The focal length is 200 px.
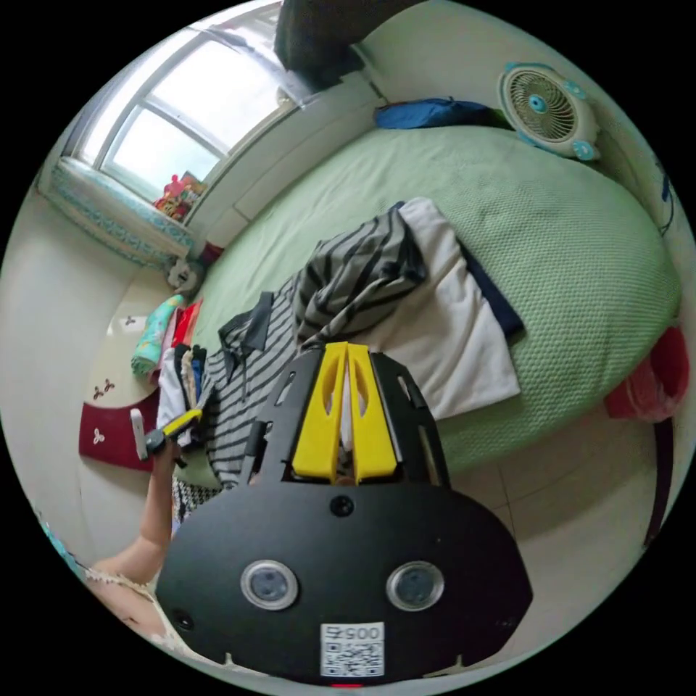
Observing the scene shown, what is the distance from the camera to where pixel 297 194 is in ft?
2.70

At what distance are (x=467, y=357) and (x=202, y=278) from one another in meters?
1.86

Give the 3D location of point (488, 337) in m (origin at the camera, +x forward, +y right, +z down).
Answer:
(0.185, 0.144, -0.016)

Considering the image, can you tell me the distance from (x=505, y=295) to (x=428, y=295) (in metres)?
0.10

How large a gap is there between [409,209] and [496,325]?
0.22m

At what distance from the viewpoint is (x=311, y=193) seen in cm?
70.7

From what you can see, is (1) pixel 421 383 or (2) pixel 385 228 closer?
(1) pixel 421 383

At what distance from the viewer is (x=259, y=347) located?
0.44 metres

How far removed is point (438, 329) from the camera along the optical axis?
0.694 ft

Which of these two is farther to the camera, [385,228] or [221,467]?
[221,467]

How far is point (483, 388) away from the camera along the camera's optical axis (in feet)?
0.59

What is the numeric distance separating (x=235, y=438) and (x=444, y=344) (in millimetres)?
468

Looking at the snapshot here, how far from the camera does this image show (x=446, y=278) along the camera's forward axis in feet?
0.72

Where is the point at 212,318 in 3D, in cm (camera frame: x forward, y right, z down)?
(80.5, -64.6, -15.9)

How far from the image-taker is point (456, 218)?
0.26 m

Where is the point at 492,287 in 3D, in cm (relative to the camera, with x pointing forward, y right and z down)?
(19.7, 16.5, -7.6)

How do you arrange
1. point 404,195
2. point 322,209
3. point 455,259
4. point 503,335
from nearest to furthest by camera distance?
1. point 503,335
2. point 455,259
3. point 404,195
4. point 322,209

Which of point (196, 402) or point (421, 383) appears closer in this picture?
point (421, 383)

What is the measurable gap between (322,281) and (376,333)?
0.404ft

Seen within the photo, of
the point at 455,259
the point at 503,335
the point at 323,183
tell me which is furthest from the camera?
the point at 323,183

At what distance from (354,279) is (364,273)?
0.048 ft

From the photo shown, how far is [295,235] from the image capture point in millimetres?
573

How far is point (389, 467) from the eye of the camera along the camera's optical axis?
0.197 ft
